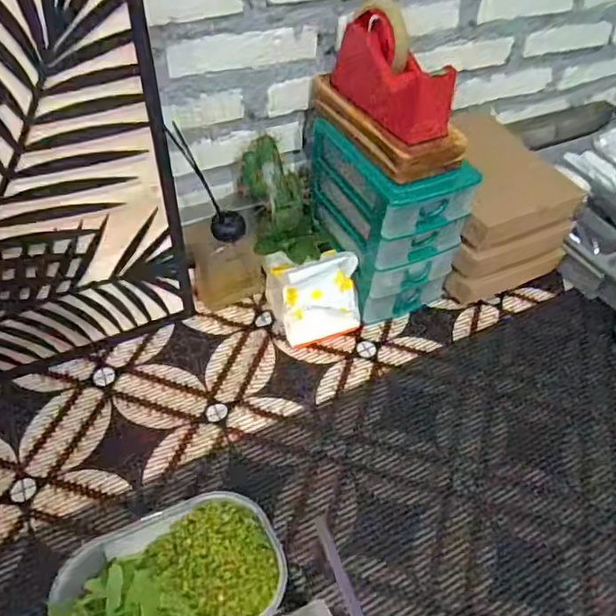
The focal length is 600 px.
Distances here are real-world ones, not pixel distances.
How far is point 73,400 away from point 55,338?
7.9cm

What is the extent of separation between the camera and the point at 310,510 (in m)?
0.63

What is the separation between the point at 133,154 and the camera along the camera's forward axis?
26.16 inches

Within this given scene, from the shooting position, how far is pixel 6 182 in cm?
60.8

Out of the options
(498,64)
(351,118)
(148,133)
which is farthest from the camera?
(498,64)

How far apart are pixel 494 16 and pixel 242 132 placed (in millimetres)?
416

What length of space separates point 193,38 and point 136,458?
0.47 m

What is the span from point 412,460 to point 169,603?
0.30 meters

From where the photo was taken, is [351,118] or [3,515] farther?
[351,118]

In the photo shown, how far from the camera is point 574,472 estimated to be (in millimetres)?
681

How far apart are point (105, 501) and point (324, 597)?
0.799 feet

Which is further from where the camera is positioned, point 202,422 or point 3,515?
point 202,422

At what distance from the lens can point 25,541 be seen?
1.946ft

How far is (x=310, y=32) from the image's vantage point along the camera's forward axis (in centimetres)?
74.2

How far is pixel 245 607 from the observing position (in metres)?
0.52

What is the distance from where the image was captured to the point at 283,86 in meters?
0.77

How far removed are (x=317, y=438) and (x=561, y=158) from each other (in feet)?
2.44

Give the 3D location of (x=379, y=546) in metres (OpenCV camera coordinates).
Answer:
(0.072, 0.241, 0.604)

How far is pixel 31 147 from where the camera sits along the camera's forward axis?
23.78 inches

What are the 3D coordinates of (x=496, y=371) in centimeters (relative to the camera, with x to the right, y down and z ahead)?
(24.3, 8.2, 77.2)

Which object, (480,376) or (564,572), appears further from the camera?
(480,376)

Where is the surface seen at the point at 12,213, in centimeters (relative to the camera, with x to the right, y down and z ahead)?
(-30.4, -9.7, 62.6)

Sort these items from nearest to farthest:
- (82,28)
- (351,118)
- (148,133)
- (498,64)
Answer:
(82,28)
(148,133)
(351,118)
(498,64)
